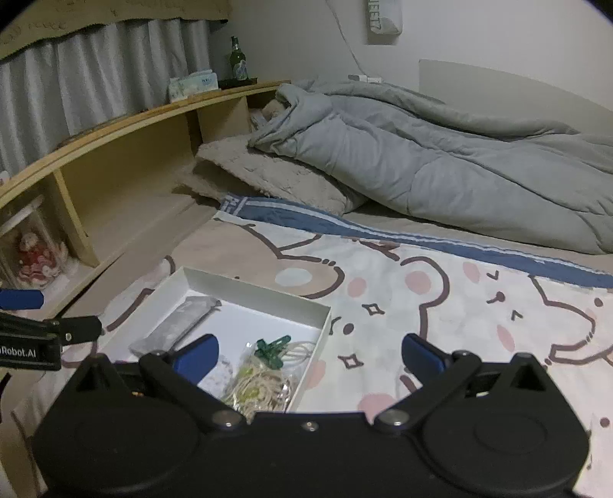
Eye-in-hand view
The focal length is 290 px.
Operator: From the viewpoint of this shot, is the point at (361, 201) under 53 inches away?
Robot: Yes
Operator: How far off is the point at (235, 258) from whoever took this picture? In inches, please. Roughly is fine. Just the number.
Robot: 22
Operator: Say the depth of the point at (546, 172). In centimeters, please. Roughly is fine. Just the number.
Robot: 52
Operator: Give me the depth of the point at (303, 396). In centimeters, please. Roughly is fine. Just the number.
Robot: 33
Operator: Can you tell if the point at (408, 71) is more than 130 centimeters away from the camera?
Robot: No
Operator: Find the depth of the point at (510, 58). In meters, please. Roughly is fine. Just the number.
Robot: 0.66
